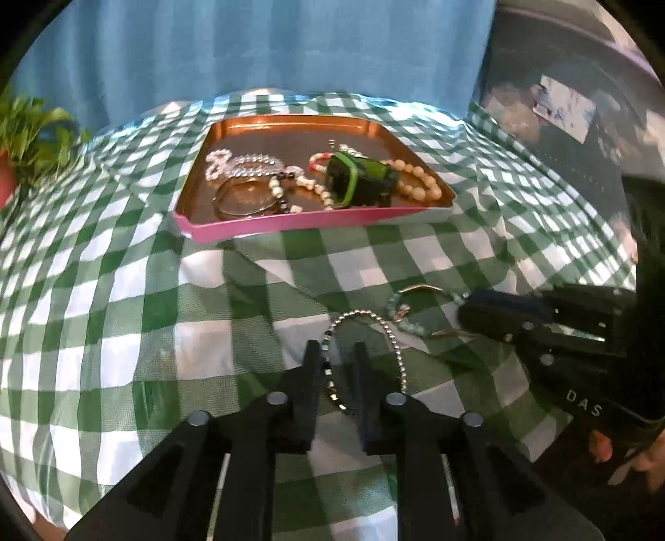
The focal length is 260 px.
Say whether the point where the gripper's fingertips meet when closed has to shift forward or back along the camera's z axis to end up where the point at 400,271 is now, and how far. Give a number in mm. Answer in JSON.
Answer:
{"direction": "forward", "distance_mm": 41}

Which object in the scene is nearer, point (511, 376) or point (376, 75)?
point (511, 376)

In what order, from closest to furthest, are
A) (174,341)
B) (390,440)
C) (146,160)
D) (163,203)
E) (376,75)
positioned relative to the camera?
(390,440)
(174,341)
(163,203)
(146,160)
(376,75)

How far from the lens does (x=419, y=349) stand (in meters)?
0.137

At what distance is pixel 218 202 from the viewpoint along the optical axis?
0.193m

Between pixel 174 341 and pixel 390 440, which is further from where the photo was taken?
pixel 174 341

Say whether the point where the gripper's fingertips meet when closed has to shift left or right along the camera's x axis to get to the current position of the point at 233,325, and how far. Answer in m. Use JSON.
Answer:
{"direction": "left", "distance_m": 0.054}

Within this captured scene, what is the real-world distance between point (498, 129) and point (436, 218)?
534mm

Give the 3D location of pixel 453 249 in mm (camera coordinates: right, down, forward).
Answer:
(98, -26, 192)

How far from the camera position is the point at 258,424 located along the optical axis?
0.063 meters

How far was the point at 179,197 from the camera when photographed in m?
0.173

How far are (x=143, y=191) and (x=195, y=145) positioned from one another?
0.108 metres

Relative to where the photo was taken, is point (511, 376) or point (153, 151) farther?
point (153, 151)

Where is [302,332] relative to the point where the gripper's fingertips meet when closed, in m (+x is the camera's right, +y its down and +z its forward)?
(-0.016, -0.007, 0.005)

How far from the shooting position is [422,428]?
0.061 m

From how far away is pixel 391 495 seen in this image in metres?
0.086

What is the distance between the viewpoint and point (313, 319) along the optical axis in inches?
5.55

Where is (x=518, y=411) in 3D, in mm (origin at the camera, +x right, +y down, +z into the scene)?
(116, 81, 112)

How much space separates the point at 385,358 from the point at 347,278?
5.7 cm

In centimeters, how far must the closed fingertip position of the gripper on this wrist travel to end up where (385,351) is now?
3.0

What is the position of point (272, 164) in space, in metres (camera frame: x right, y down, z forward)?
(-0.063, -0.120, 0.238)

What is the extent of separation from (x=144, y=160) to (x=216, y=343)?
0.299m

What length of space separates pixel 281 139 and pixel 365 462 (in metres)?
0.349

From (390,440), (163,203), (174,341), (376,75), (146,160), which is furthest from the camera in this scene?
(376,75)

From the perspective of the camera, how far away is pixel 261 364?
0.121 m

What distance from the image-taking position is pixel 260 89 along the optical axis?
1.442 ft

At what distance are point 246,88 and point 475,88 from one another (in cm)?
60.7
